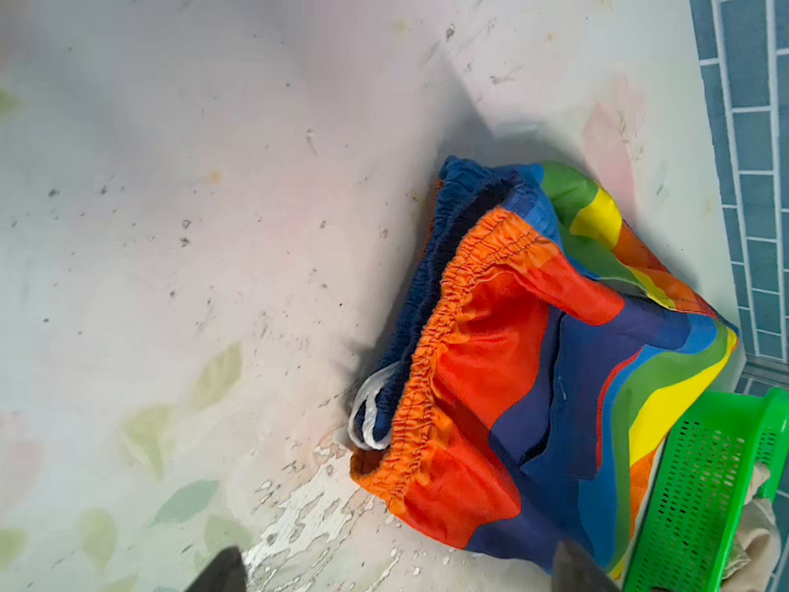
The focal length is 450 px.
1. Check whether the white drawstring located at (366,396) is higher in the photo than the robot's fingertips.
yes
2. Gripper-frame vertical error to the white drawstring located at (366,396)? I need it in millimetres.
down: 61 millimetres
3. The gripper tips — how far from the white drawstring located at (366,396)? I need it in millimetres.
around 142 millimetres
